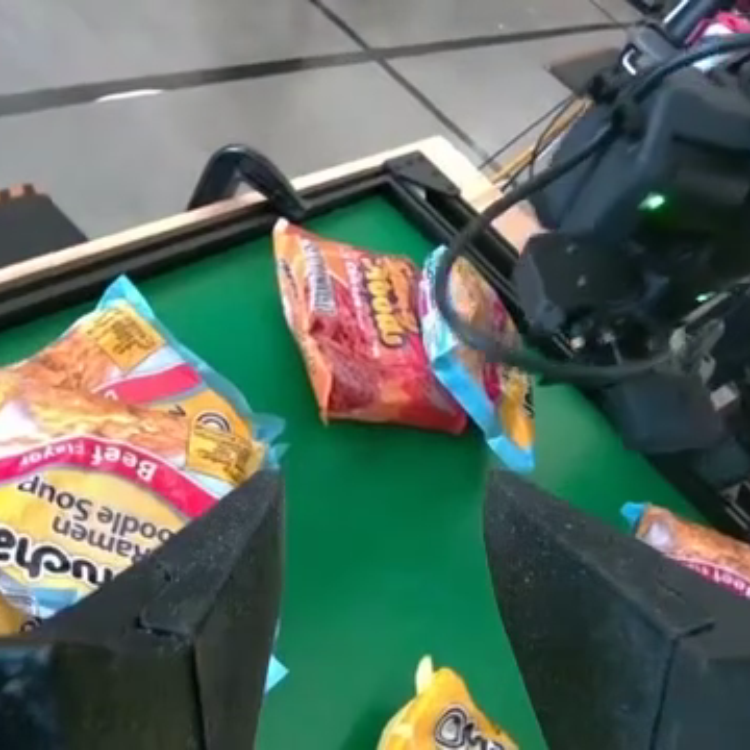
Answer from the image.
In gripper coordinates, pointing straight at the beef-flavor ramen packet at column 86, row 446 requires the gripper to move down.
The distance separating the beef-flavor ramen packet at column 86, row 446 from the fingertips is 19 centimetres.
